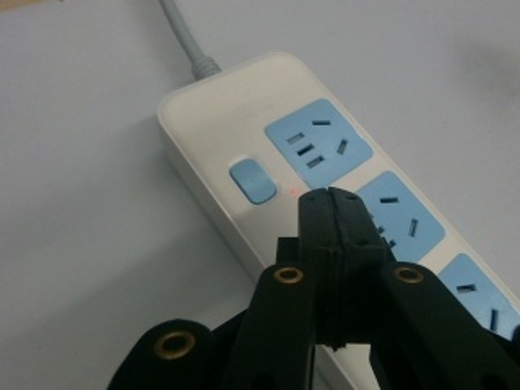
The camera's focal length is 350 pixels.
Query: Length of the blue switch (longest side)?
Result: 1.8 centimetres.
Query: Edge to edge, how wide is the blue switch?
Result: 1.2 centimetres.
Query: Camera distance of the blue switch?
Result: 13.0 centimetres.
